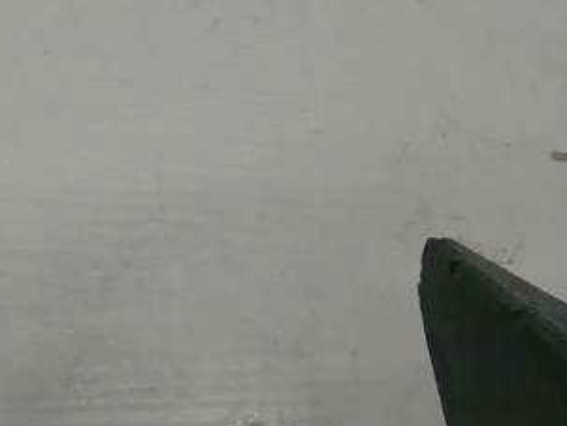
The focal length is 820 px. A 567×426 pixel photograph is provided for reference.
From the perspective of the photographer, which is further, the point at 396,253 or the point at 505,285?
the point at 396,253

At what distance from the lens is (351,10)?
0.26 meters

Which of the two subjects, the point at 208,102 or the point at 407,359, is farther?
the point at 208,102

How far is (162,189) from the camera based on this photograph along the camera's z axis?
0.746ft

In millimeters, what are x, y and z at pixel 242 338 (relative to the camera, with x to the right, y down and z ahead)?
(-11, 32, 213)

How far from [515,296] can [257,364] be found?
0.351 ft

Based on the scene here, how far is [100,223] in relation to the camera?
0.723 feet

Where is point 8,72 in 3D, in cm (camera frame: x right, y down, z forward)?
(-8.3, -4.2, 23.7)

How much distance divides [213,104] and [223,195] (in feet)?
0.10

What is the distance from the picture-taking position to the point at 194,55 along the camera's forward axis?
0.814 feet

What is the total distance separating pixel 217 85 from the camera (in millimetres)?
245

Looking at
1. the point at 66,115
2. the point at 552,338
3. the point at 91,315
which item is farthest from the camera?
the point at 66,115

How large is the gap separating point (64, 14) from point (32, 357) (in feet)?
0.36

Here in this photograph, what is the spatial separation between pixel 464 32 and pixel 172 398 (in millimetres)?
148

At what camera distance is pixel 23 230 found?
21.6 cm

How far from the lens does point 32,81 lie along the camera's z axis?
23.6 centimetres

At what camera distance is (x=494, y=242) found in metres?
0.23

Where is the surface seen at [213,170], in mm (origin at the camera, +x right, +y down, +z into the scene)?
(-20, -12, 232)

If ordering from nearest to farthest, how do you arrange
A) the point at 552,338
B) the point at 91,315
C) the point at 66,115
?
the point at 552,338, the point at 91,315, the point at 66,115

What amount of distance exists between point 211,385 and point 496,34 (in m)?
0.14

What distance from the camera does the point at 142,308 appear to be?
0.21 metres

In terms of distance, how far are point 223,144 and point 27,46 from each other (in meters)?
0.07
